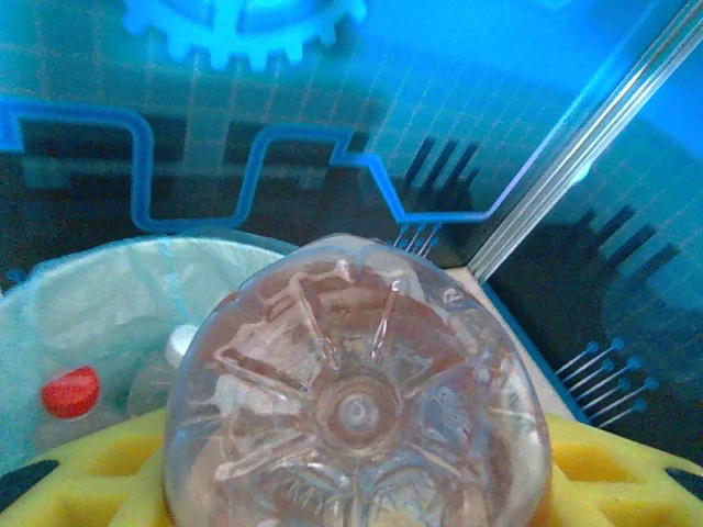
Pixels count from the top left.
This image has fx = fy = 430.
Say the depth of pixel (365,225).
approx. 0.656 m
Pixel (609,103): more than 0.42 m from the lens or not?
yes
What is the distance between the camera and pixel (537,355)?
approx. 0.821 m
Is pixel (547,206) nearer the camera than pixel (498,372), or is it the reverse?
pixel (498,372)
Give me the depth of pixel (656,178).
approx. 0.637 m
Quick check: how far is pixel (537,355) from pixel (365,225)?
approx. 0.444 m
What's the depth of pixel (300,306) in this frame?
approx. 0.068 m
